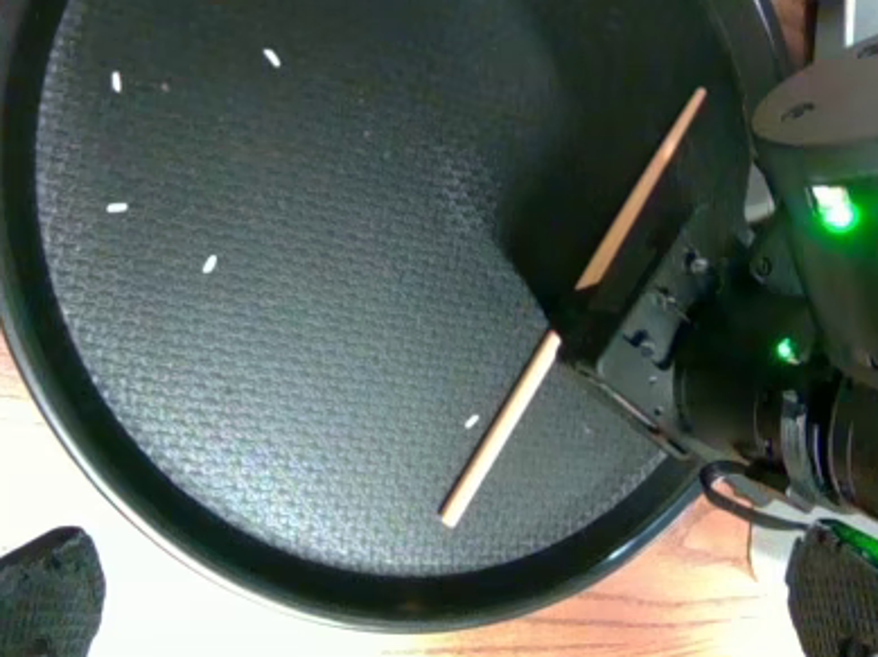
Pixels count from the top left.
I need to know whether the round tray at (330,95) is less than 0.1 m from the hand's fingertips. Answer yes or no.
no
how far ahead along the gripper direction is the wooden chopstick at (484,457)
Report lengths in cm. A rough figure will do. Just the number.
19
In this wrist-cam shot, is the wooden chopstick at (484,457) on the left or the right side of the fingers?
right
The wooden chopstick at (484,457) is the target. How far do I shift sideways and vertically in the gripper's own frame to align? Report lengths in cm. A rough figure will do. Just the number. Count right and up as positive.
(2, -13)
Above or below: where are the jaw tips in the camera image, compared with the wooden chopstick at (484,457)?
below
